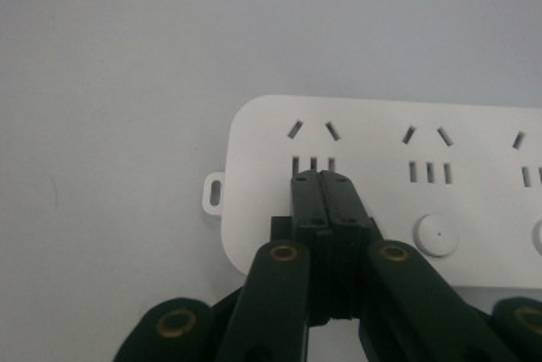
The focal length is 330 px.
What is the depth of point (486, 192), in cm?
11.8
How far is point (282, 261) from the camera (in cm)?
6.7
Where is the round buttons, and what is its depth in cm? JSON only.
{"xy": [435, 233], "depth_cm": 11.2}
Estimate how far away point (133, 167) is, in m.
0.147
